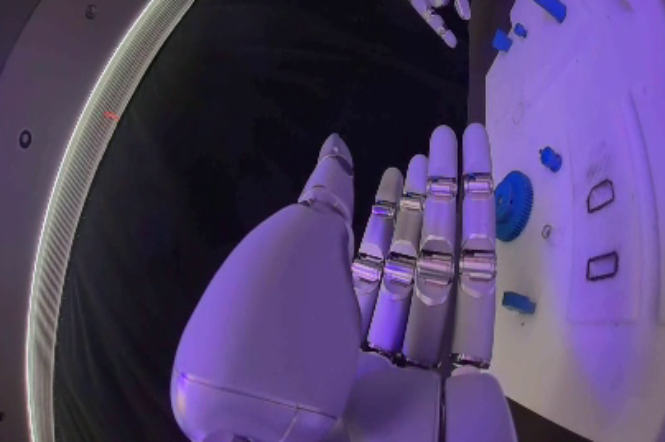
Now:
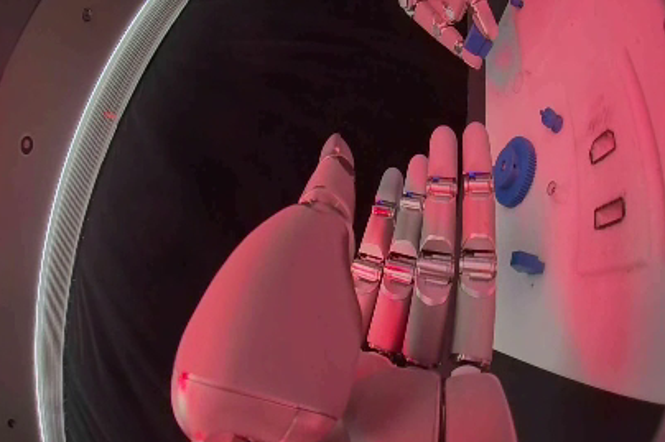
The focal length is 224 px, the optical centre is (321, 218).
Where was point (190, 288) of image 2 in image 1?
[182, 293]
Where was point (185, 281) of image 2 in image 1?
[178, 286]
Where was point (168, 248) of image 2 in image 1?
[162, 252]
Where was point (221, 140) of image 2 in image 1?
[219, 146]
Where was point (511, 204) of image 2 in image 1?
[506, 239]
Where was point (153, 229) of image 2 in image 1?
[148, 231]
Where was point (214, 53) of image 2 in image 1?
[216, 57]
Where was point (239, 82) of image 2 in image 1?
[239, 89]
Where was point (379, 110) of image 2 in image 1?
[378, 126]
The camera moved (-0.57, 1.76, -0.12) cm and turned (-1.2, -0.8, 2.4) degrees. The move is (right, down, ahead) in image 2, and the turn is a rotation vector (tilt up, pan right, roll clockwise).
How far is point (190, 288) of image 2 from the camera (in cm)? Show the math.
Same point in image 1: (182, 293)
Lens distortion: too large to triangulate
Depth by eye ≈ 64.0 cm
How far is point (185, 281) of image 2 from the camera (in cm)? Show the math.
Same point in image 1: (178, 286)
Lens distortion: too large to triangulate
Depth by eye ≈ 64.5 cm
